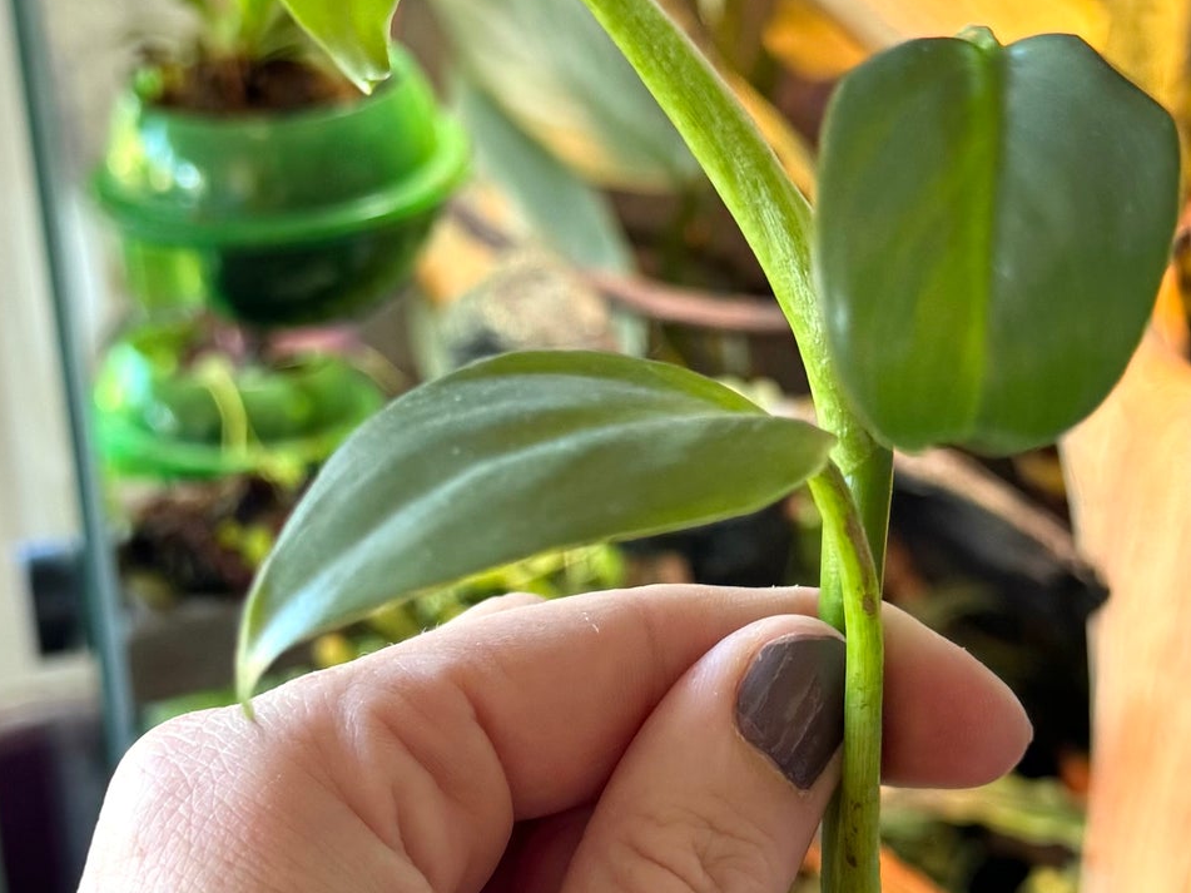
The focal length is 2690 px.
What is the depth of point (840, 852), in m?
0.301
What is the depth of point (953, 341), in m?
0.236
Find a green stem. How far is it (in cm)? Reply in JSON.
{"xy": [840, 486], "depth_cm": 28.0}
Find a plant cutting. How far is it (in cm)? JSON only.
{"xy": [868, 284], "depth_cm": 23.7}
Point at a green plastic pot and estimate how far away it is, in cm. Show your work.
Location: (278, 203)
Opposite edges: (118, 224), (462, 173)
Span in pixels = √((462 - 118)² + (224 - 173)²) = 348 px
True span ≈ 7.1 cm
Distance = focal length × true span / span in pixels = 2690 × 7.1 / 348 = 54.9 cm
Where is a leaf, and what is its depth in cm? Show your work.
Location: (512, 484)
Opposite edges: (263, 565), (817, 428)
Span in pixels = √((817 - 263)² + (565 - 428)²) = 571 px
True span ≈ 5.3 cm
Distance = focal length × true span / span in pixels = 2690 × 5.3 / 571 = 25.0 cm
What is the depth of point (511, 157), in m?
0.659
